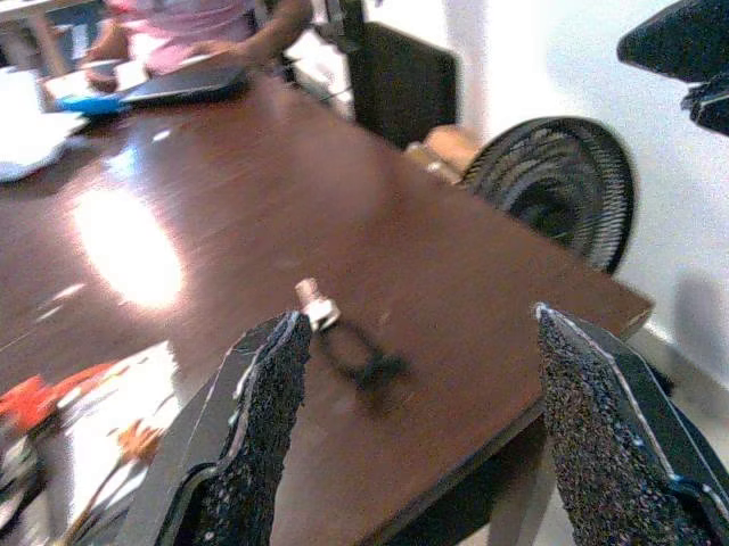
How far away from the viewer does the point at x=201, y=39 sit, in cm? 91.6cm
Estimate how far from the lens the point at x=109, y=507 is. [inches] 8.2in
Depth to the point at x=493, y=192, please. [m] 0.650m
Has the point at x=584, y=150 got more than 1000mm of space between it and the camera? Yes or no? no
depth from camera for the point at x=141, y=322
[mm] 301mm
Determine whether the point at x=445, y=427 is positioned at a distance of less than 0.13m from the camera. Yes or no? no
